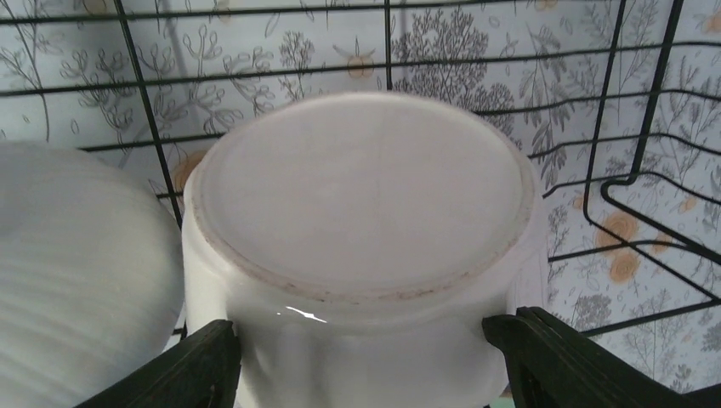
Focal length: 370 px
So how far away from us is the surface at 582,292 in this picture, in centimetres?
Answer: 31.1 cm
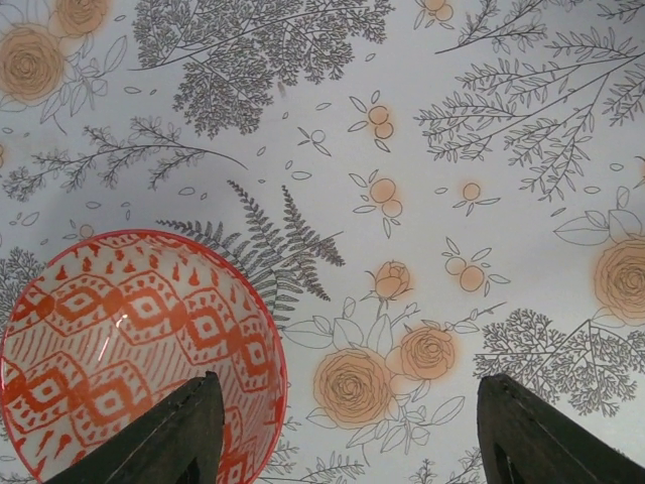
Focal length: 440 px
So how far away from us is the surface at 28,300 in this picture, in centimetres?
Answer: 17.8 cm
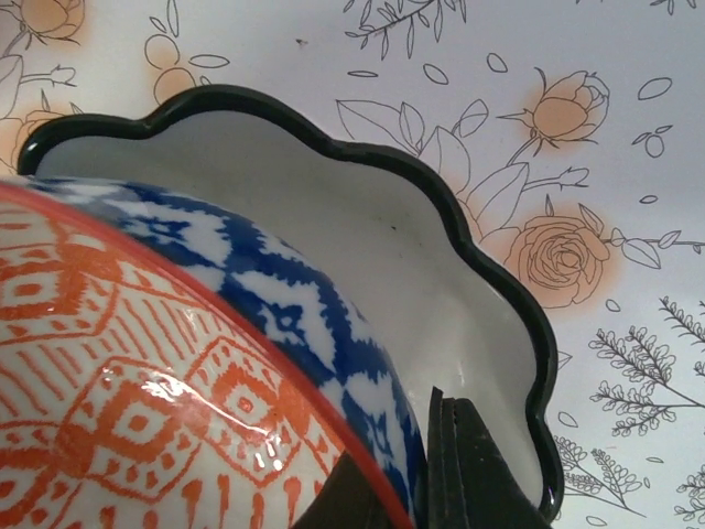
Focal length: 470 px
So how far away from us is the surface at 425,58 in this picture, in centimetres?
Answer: 11.9 cm
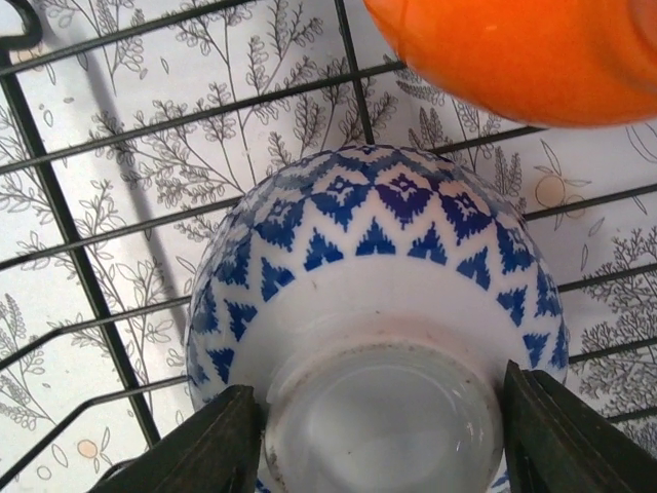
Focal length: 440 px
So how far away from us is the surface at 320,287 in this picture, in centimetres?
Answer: 8.9 cm
